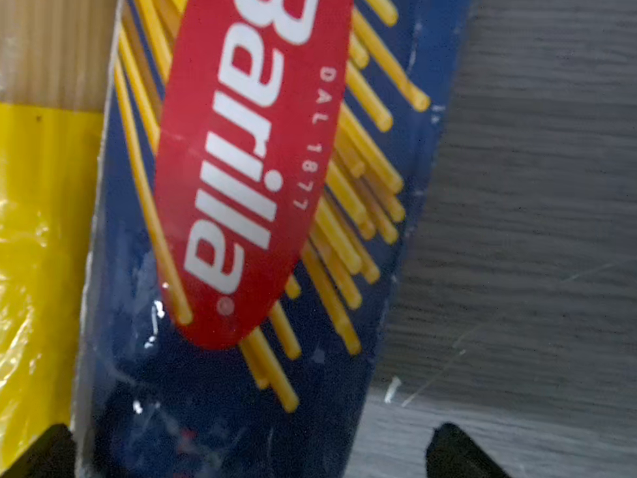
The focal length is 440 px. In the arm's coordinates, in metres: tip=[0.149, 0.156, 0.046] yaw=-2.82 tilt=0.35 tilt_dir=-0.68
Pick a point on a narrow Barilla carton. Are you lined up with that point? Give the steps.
Narrow Barilla carton: pixel (260, 105)
Going straight down, the gripper lands at: (250, 443)
Offset right in the picture: about 0.003 m
Offset up in the picture: about 0.067 m
Picture right, in the arm's axes = (cos(yaw), sin(yaw)) = (cos(-2.82), sin(-2.82)) = (-0.949, -0.316)
Picture up, in the arm's axes = (-sin(yaw), cos(yaw)) = (0.316, -0.949)
Move = offset right * picture right + offset up * picture up = 0.003 * (-0.949, -0.316) + 0.067 * (0.316, -0.949) = (0.018, -0.065) m
Goal = tip + move = (0.149, 0.156) + (0.018, -0.065) = (0.167, 0.091) m
Length of the move = sqrt(0.018^2 + (-0.065)^2) = 0.067 m
Lined up (within 0.02 m)? 0.067 >= 0.02, so no
